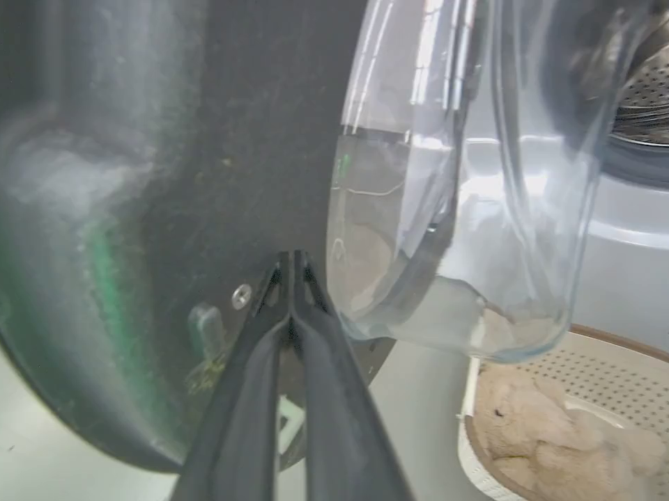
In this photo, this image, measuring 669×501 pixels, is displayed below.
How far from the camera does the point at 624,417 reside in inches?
20.17

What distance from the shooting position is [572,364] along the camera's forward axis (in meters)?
0.517

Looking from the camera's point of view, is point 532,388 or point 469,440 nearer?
point 469,440

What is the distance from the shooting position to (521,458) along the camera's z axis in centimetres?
44.5

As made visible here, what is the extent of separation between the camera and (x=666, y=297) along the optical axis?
1.659 feet

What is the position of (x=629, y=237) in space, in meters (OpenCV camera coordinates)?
(0.392, -0.017, 0.475)

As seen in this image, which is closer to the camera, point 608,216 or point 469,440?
point 469,440

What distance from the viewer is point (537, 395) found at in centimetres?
45.0

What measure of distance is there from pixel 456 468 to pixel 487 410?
0.096 m

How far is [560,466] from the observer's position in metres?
0.417

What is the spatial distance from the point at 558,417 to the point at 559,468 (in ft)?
0.193

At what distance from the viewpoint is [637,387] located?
48.9 centimetres

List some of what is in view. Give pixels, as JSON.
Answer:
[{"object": "door", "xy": [137, 175]}]

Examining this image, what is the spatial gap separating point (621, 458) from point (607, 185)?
13.06 inches

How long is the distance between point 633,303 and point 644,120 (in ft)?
0.878

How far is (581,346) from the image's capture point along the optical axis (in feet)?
1.620

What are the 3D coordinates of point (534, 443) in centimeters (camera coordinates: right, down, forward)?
(24.6, 23.9, 43.8)
